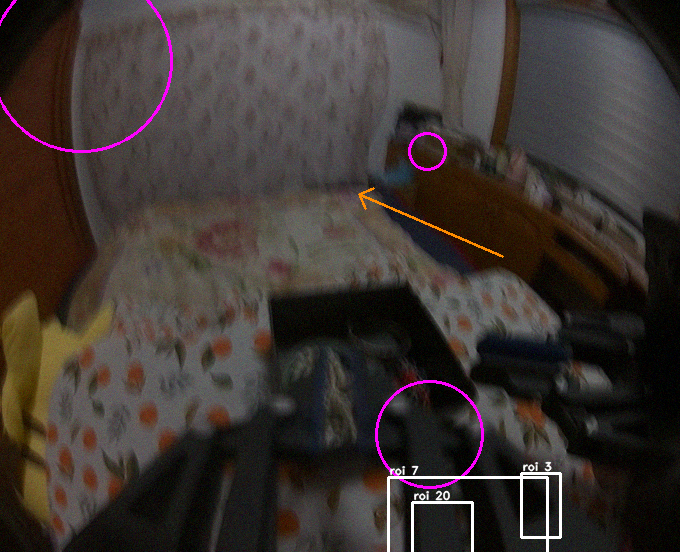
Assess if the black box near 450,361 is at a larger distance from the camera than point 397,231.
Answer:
No
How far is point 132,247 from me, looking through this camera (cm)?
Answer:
73.7 centimeters
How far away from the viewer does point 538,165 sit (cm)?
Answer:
123.4 centimeters
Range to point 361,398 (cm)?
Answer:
8.4 centimeters
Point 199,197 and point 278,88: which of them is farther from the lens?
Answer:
Point 199,197
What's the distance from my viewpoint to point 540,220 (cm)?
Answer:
99.0 centimeters
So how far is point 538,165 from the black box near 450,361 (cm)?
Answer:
186.6 centimeters
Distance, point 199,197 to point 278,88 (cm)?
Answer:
97.9 centimeters
